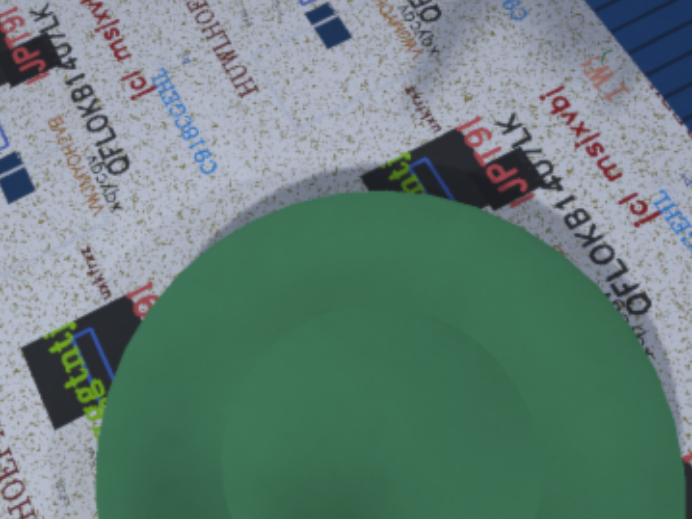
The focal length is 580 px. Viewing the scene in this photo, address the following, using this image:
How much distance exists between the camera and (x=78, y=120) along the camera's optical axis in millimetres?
327

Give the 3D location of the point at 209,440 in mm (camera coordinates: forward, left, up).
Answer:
(261, 65, -85)

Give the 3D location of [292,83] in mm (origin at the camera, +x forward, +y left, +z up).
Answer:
(340, 32, 97)

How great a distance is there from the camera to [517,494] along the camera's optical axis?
26.2 cm

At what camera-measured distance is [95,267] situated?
29.6cm

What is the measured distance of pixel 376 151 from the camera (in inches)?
12.86

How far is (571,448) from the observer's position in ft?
0.875

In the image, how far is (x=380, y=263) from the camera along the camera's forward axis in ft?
0.960

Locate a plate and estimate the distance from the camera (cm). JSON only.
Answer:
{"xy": [386, 483], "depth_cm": 26.1}

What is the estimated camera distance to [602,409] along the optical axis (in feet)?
0.883

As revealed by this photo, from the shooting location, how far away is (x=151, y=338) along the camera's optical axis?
26.6cm
